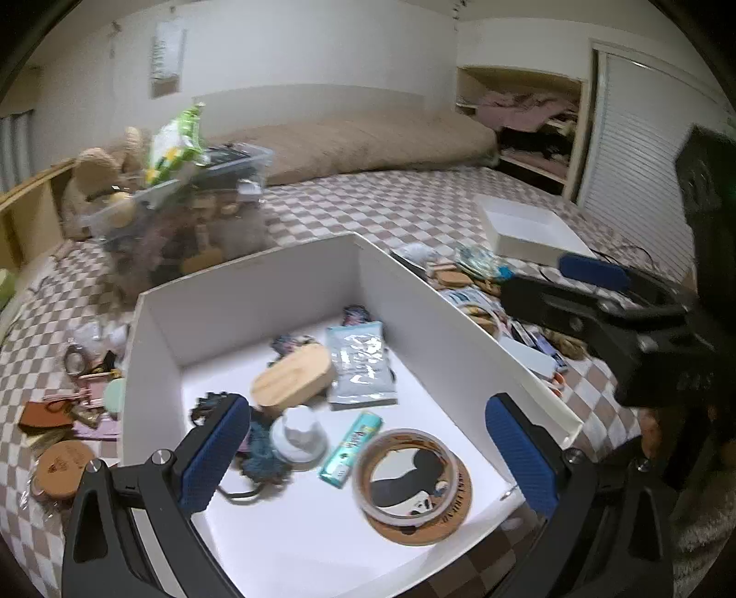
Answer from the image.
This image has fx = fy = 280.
<question>How far back from the lens is the point at 534,483?</question>
<answer>approx. 0.064 m</answer>
<question>How much distance separates the camera from the foil packet?</question>
<answer>approx. 0.296 m</answer>
<question>Camera distance of the teal tube?</question>
<answer>approx. 0.231 m</answer>
<question>At which pixel can you see a white open box, and how far away, in m?</question>
<answer>258,281, 0.300 m</answer>
